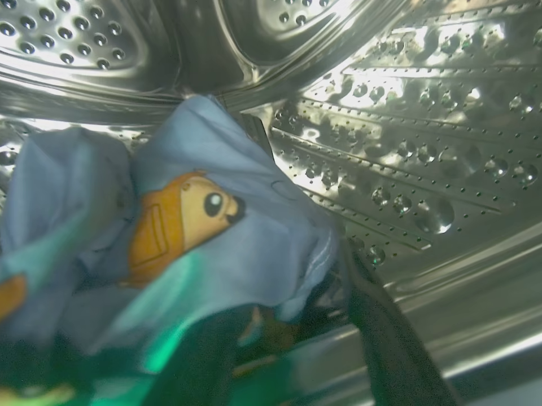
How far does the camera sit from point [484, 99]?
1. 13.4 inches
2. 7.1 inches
2. 7.1 inches
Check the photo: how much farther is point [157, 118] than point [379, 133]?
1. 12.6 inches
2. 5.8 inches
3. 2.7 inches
3. 2.7 inches
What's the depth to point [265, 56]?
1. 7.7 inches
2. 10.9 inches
2. 10.9 inches
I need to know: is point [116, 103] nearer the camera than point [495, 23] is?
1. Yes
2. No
2. No
